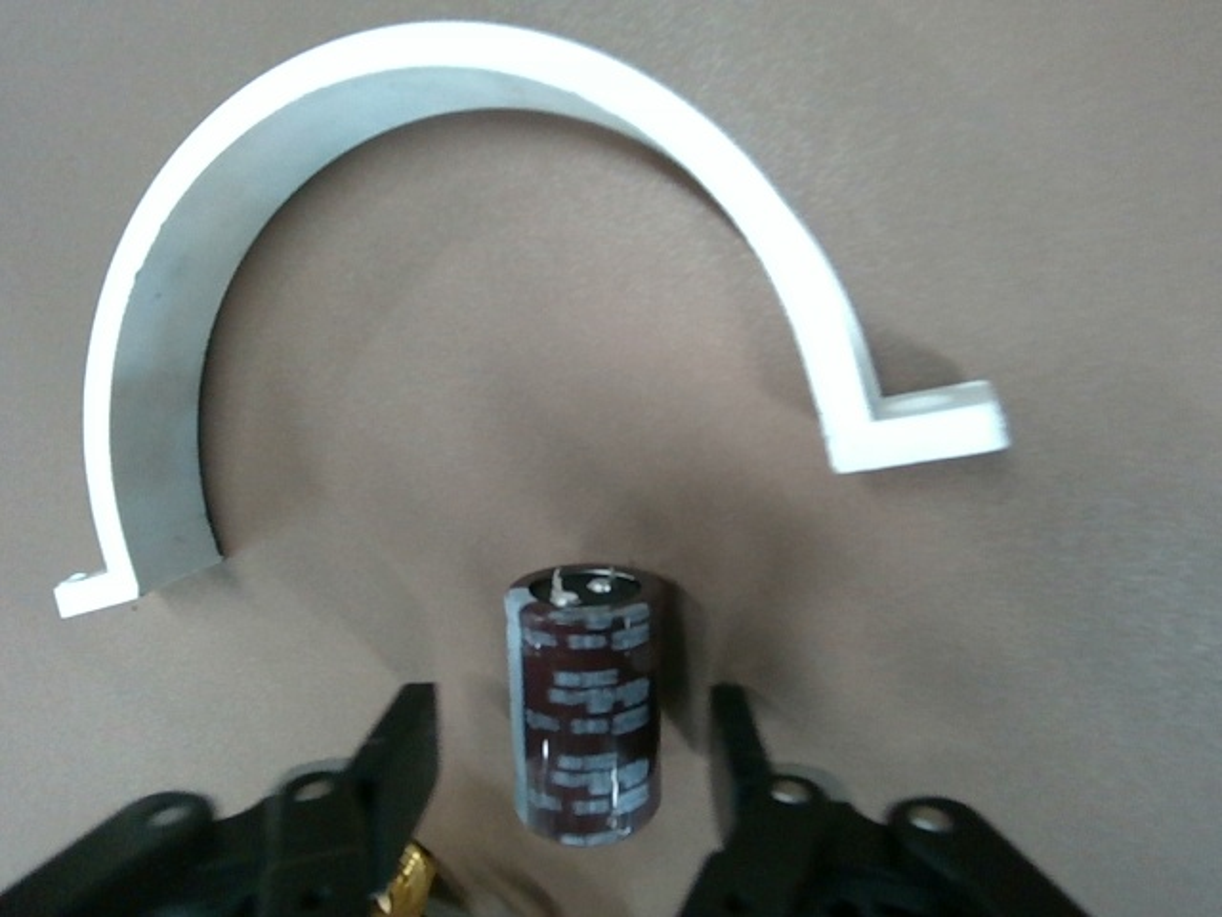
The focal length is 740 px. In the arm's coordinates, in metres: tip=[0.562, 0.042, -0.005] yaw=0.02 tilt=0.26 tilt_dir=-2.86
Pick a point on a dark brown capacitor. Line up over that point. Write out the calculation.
Dark brown capacitor: pixel (587, 698)
Where the gripper would land: (570, 746)
Gap right in the image ≈ 0.012 m
Gap up in the image ≈ 0.025 m
Image right, in the arm's axes = (cos(yaw), sin(yaw)) = (cos(0.02), sin(0.02)) = (1.000, 0.020)
Image up, in the arm's axes = (-sin(yaw), cos(yaw)) = (-0.020, 1.000)
Move = gap right × image right + gap up × image up = 0.012 × (1.000, 0.020) + 0.025 × (-0.020, 1.000) = (0.011, 0.025) m
New position = tip + move = (0.562, 0.042) + (0.011, 0.025) = (0.573, 0.067) m
Length of the move = √(0.011² + 0.025²) = 0.027 m
Lined up to begin with (within 0.02 m)? 0.027 ≥ 0.02, so no
